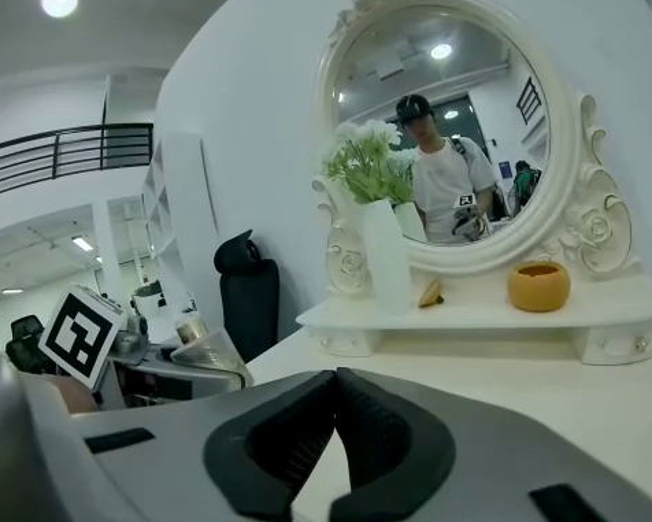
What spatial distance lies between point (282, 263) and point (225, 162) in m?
0.665

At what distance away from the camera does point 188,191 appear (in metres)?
1.083

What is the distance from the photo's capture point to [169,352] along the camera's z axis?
0.195m

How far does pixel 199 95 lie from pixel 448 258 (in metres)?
1.825

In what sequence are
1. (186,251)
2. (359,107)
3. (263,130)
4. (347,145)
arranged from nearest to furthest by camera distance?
1. (347,145)
2. (359,107)
3. (263,130)
4. (186,251)

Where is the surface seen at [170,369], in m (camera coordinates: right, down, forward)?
(-0.136, 0.092, 0.145)

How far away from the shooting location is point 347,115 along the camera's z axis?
1.495 ft

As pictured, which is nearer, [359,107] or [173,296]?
[359,107]

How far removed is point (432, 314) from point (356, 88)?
53.6cm

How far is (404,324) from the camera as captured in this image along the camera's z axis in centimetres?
32.7

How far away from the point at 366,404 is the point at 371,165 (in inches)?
13.81

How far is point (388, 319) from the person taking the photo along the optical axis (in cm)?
35.7

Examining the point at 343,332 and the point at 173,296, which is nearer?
the point at 343,332

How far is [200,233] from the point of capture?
1.104m

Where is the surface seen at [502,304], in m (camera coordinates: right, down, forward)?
(0.285, 0.071, 0.266)

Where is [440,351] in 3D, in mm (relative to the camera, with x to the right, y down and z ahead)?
(216, 173, 340)

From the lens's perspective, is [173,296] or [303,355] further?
[173,296]

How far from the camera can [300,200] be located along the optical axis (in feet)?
2.244

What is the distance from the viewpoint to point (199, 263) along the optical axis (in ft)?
3.513

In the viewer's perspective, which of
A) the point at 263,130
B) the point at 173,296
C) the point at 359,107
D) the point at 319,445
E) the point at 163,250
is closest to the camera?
the point at 319,445

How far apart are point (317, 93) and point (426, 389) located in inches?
23.44

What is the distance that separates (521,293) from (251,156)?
3.247 ft

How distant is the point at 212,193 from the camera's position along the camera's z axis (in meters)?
1.141
